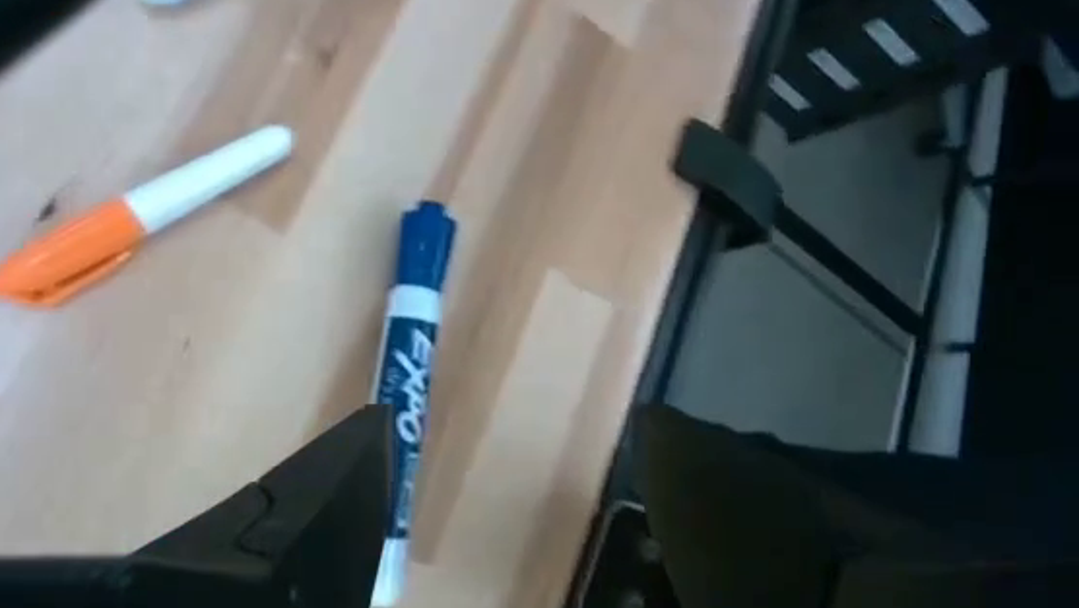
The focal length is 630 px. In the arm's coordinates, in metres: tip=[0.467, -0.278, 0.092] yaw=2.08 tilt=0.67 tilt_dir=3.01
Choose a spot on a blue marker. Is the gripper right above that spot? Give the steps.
Blue marker: pixel (410, 366)
Where the gripper would land: (364, 434)
Offset right in the image ~ 0.008 m
Offset up in the image ~ 0.019 m
Image right, in the arm's axes = (cos(yaw), sin(yaw)) = (cos(2.08), sin(2.08)) = (-0.487, 0.873)
Image up, in the arm's axes = (-sin(yaw), cos(yaw)) = (-0.873, -0.487)
Move = offset right * image right + offset up * image up = 0.008 * (-0.487, 0.873) + 0.019 * (-0.873, -0.487) = (-0.020, -0.002) m
Goal = tip + move = (0.467, -0.278) + (-0.020, -0.002) = (0.447, -0.280) m
Length of the move = sqrt((-0.020)**2 + (-0.002)**2) = 0.02010 m
Lined up (within 0.02 m)? 0.02010 >= 0.02, so no
